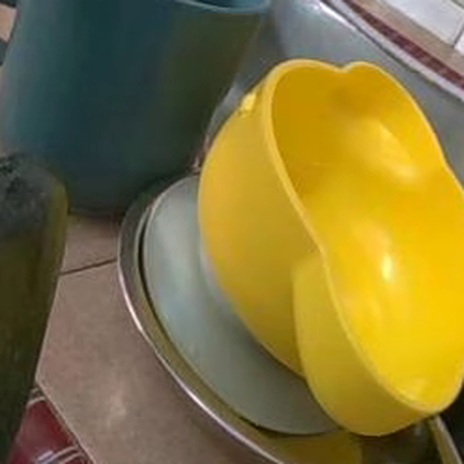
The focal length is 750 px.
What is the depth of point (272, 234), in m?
0.191
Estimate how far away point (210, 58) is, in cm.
24.4
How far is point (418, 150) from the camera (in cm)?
27.6
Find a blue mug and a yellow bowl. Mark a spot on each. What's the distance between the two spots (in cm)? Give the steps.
Blue mug: at (118, 68), depth ≈ 23.7 cm
Yellow bowl: at (352, 255), depth ≈ 26.4 cm
Offset across the image ≈ 9.9 cm
Depth offset = 26.4 - 23.7 = 2.7 cm
Straight-line distance = √(offset across the image² + depth offset²) = √(9.9² + 2.7²) = 10.3 cm
